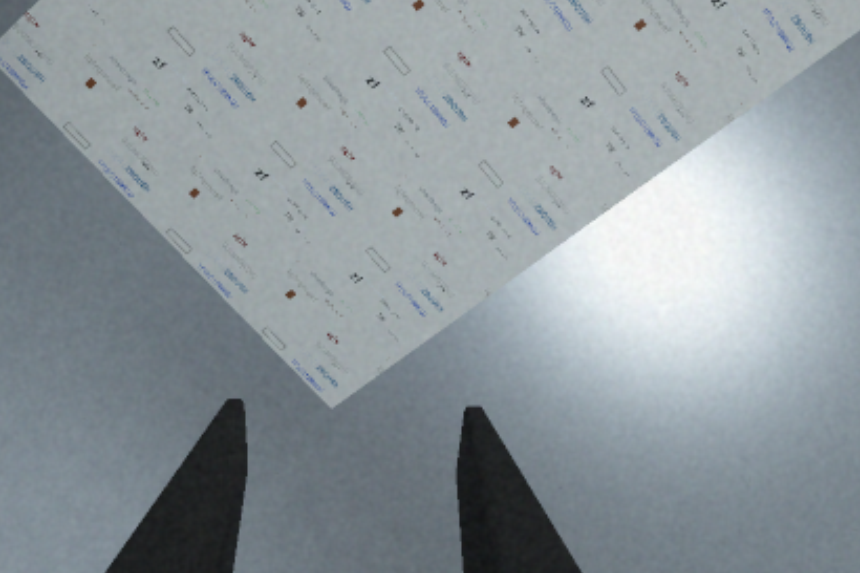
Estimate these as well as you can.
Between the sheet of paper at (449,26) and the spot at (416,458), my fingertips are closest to the sheet of paper.
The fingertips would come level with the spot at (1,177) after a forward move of 20.2 cm.
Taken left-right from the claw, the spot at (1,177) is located 15.4 cm to the left.
